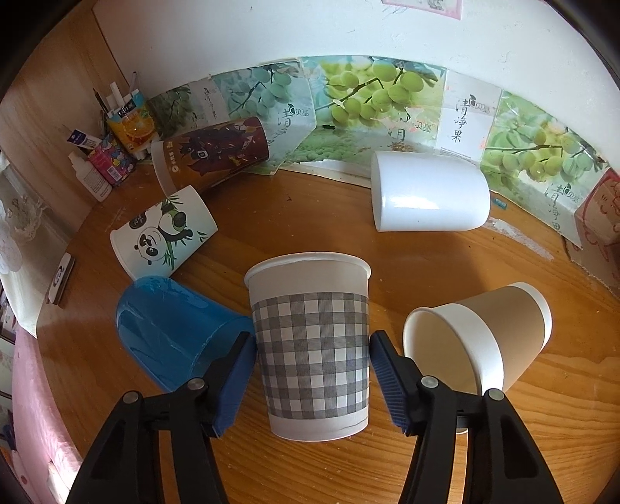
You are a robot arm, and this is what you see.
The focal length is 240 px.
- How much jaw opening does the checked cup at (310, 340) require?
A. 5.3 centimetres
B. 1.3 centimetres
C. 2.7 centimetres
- A
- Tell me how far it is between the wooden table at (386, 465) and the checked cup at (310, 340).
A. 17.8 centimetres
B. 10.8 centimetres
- B
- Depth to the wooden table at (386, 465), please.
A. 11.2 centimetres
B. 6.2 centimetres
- A
